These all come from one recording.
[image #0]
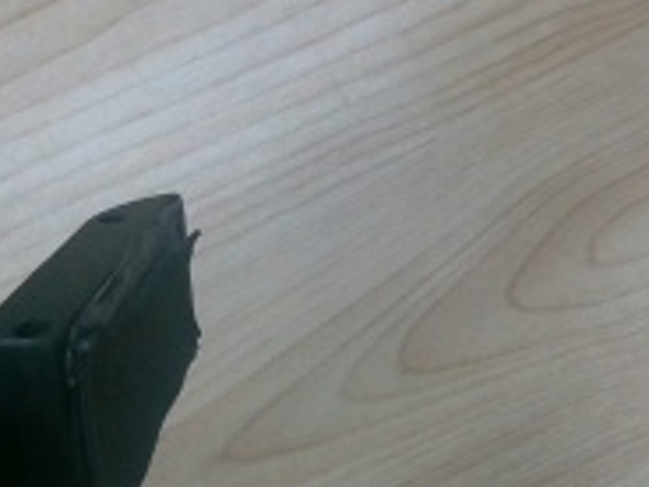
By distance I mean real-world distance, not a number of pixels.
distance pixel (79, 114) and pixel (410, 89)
8.6 cm
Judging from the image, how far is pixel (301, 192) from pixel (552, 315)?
6.9 cm
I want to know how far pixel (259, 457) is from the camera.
18.2 cm
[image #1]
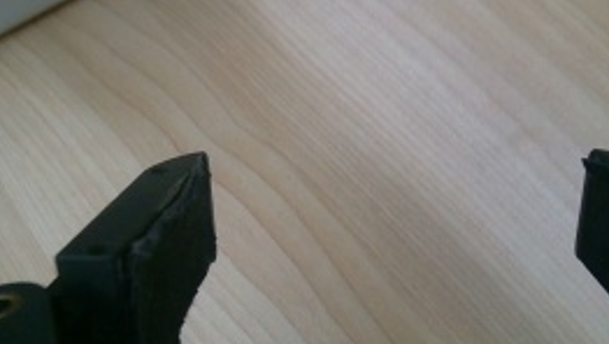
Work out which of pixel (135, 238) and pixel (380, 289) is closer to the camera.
Pixel (135, 238)
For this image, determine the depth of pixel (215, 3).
24.7 cm
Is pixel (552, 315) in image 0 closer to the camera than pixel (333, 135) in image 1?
Yes
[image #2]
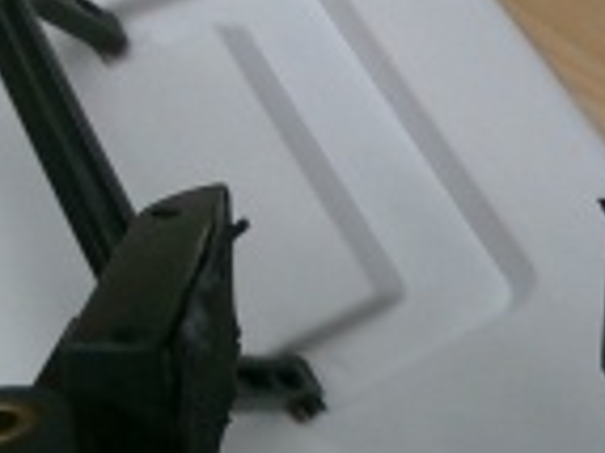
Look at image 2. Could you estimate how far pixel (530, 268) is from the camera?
20.9 cm
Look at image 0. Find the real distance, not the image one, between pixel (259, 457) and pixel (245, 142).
7.8 cm
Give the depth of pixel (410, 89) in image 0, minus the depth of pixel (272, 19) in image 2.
-4.4 cm
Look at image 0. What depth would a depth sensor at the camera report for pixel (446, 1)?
20.1 cm
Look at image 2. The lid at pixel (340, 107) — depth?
23.1 cm
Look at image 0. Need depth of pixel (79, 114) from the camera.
20.6 cm
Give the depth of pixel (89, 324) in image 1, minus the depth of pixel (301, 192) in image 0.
-12.8 cm
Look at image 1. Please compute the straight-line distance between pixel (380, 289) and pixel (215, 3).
15.5 cm
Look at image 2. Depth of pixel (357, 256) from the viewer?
21.6 cm
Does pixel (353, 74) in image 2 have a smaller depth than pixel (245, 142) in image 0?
No
